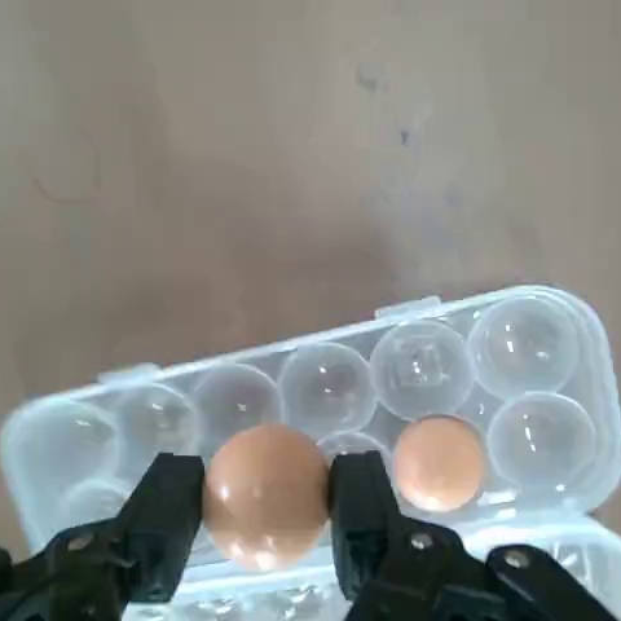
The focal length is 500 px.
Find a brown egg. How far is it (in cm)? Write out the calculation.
Pixel: (264, 490)
Edge pixels: (265, 424), (265, 569)
Size in the image = 569 − 424 = 145 px
Physical size ≈ 3.7 cm
Depth = focal length × physical size / size in the image = 500 × 3.7 / 145 = 12.8 cm
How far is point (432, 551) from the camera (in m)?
0.095
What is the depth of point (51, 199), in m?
0.283
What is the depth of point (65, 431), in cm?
28.2
